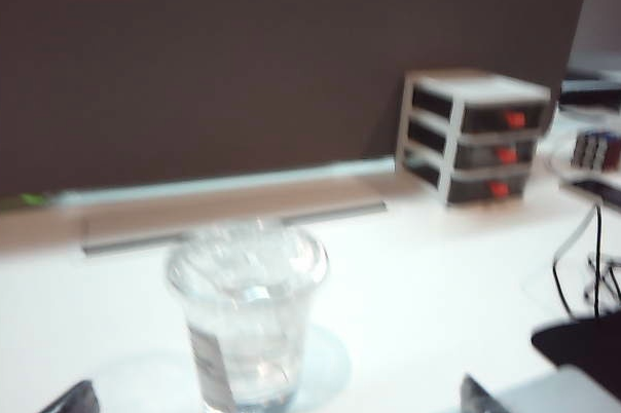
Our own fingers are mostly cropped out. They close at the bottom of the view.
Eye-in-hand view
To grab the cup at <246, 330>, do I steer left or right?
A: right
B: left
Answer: B
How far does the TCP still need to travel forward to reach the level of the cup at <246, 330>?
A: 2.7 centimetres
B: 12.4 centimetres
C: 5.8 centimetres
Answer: B
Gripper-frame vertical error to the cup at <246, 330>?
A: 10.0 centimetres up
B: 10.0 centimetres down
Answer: B
